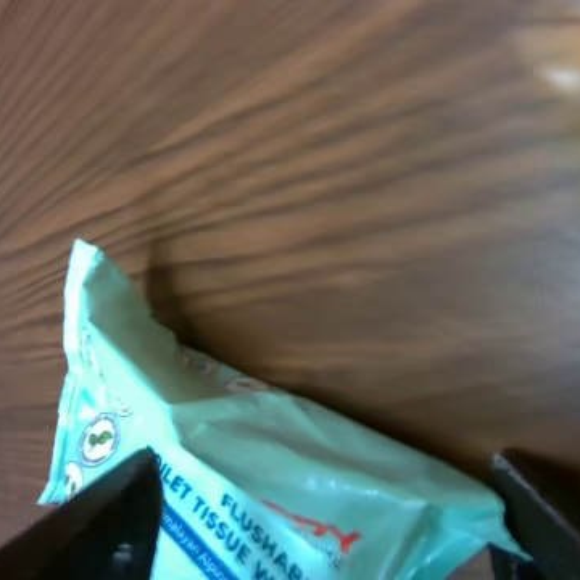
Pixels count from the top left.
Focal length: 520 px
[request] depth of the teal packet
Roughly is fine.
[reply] 4 inches.
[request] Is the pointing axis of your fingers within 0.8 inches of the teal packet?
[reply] Yes.
